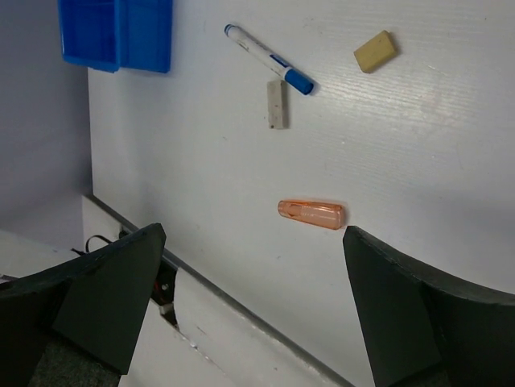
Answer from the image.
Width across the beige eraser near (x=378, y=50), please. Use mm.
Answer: 24 mm
